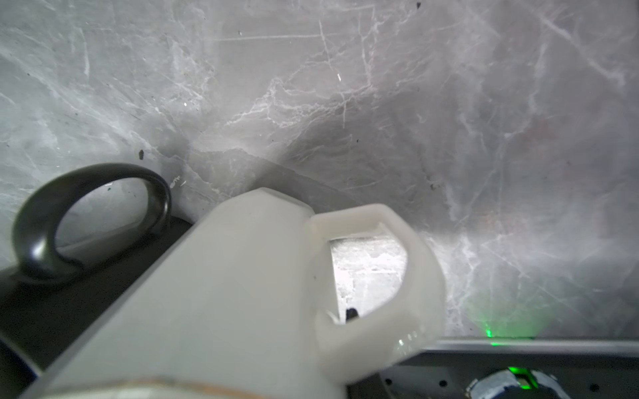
what depth is the spot at pixel (x=442, y=162) at
A. 14.3 cm
B. 25.0 cm
=> A
Between the spot at pixel (x=259, y=150) and the spot at pixel (x=523, y=381), what's the distance?
A. 11.0 cm
B. 5.2 cm
C. 48.8 cm
D. 23.1 cm
=> D
How far is the spot at pixel (x=259, y=150) from me, looking through this camera?
A. 15.2 cm
B. 8.5 cm
=> A
please estimate depth for the spot at pixel (x=445, y=213)
A. 9.6 cm
B. 15.0 cm
C. 6.1 cm
D. 3.9 cm
=> B
Let me know the depth of the spot at pixel (x=72, y=312).
A. 3.0 cm
B. 5.2 cm
C. 9.3 cm
D. 16.5 cm
=> C
